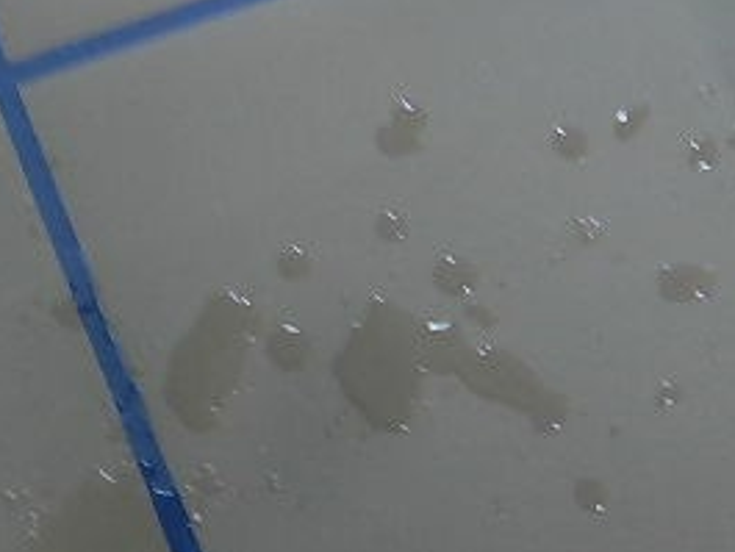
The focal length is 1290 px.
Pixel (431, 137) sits 19.9 in from the camera.
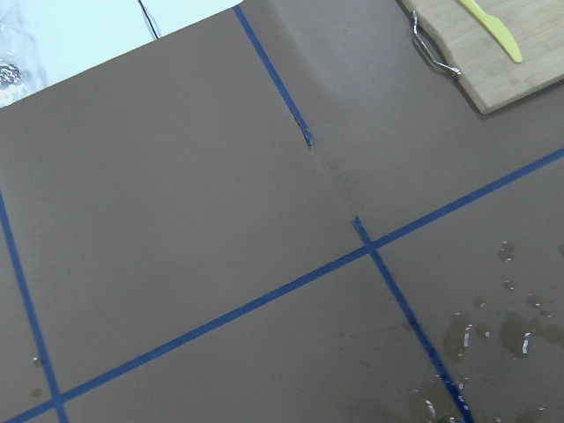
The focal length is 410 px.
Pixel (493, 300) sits 18.1 in from the camera.
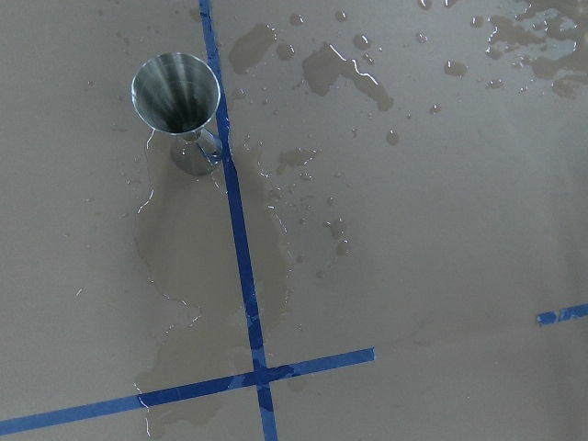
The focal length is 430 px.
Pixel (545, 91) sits 15.5 in from the camera.
